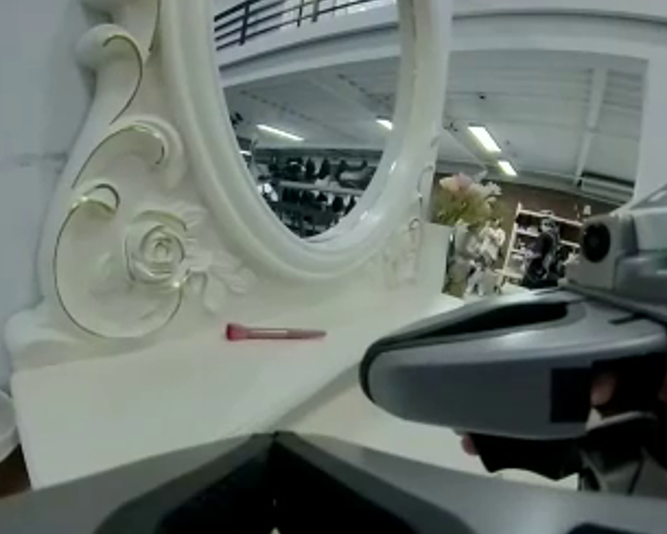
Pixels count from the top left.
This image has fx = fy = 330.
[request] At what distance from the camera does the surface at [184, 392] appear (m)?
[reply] 0.23 meters
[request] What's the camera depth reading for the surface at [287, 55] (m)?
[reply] 3.18 meters
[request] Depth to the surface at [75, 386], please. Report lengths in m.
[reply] 0.19 meters
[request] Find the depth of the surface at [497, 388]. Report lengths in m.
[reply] 0.08 meters
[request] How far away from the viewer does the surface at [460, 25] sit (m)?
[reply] 2.26 meters
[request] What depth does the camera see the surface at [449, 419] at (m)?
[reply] 0.09 meters
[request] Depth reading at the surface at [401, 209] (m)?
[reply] 0.60 meters
